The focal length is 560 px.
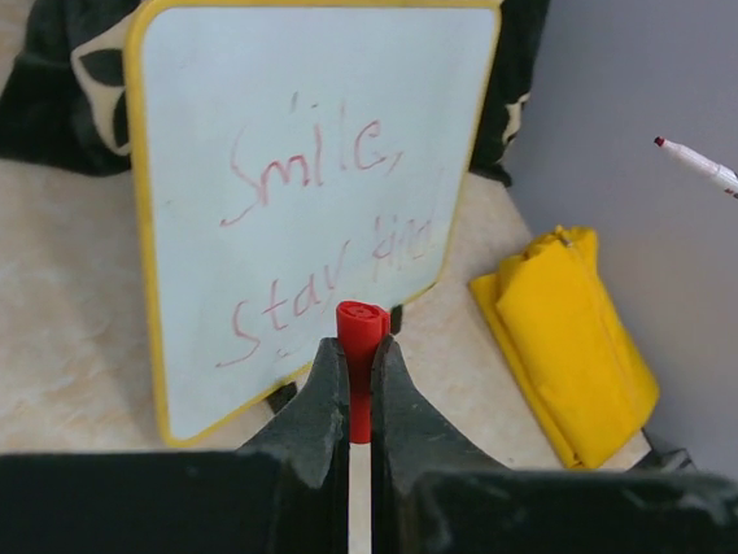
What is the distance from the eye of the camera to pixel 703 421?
2.550ft

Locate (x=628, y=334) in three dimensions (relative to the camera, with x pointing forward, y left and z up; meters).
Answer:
(0.833, -0.385, -0.085)

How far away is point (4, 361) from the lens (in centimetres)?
35.5

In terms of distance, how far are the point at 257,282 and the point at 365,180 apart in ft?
0.380

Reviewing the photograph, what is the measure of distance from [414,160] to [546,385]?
334 millimetres

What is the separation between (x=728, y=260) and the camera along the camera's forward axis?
734 mm

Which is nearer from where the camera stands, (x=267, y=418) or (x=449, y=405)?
(x=267, y=418)

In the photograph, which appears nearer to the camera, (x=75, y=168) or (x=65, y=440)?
(x=65, y=440)

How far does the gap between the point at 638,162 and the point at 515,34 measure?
0.281m

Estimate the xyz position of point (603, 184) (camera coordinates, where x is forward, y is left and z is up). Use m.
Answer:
(0.838, -0.350, 0.138)

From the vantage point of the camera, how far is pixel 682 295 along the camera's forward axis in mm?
777

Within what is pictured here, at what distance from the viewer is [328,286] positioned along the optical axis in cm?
44.0

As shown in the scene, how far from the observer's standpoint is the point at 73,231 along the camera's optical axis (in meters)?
0.425

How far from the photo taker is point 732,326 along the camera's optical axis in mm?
739

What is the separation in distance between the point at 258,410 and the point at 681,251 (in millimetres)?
631

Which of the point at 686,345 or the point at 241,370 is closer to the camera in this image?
the point at 241,370

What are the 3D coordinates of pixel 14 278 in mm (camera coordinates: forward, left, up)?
(382, 246, -1)

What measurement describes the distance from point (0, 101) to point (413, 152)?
12.55 inches

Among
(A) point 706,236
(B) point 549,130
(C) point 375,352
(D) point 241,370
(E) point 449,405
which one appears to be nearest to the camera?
(C) point 375,352

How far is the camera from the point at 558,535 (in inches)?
1.38

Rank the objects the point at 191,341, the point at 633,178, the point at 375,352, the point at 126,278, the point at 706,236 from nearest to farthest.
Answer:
the point at 375,352, the point at 191,341, the point at 126,278, the point at 706,236, the point at 633,178

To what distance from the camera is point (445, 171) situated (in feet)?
1.699

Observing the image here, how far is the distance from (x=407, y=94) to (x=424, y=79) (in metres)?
0.021
